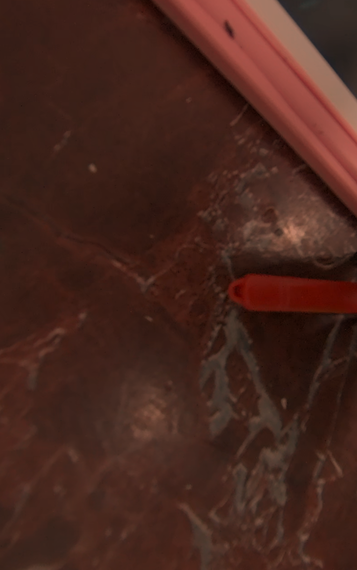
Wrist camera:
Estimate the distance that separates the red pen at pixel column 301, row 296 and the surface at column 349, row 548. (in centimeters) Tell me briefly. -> Around 8 centimetres.
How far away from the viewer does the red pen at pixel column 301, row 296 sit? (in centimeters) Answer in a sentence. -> Its depth is about 8 centimetres.
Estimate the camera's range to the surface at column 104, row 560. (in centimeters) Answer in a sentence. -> That's 6 centimetres.
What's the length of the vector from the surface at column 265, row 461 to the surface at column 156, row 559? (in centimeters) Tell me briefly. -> 3 centimetres or so.
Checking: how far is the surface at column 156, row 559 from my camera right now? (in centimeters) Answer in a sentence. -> The surface at column 156, row 559 sits about 7 centimetres away.
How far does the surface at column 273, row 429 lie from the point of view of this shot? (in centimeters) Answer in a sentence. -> The camera is 8 centimetres from the surface at column 273, row 429.
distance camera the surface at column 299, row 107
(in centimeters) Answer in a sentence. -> It's about 8 centimetres away.
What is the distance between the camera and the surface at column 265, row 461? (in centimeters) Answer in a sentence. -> It's roughly 8 centimetres from the lens.
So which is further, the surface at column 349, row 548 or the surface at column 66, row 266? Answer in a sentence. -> It would be the surface at column 349, row 548.
